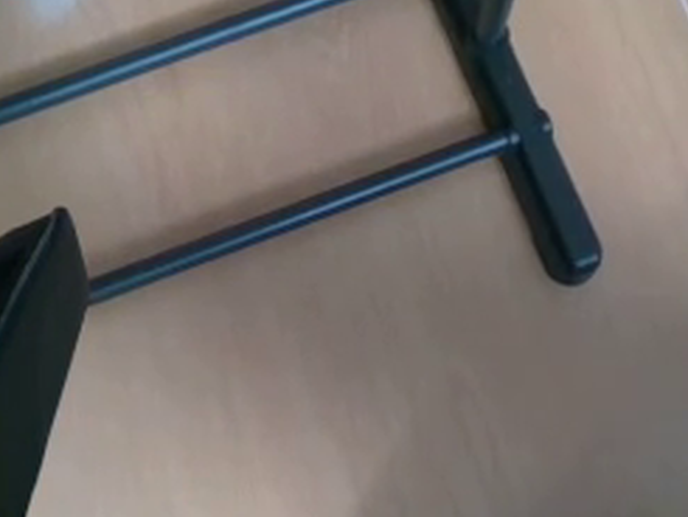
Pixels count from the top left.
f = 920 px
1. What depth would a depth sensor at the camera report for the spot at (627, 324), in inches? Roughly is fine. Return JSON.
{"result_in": 28}
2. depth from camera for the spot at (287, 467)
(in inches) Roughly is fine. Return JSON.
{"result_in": 27}
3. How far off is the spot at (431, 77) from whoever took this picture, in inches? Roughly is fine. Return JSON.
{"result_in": 30}
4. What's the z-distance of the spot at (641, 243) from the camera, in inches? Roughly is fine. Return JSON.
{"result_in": 28}
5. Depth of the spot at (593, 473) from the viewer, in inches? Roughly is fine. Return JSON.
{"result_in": 27}
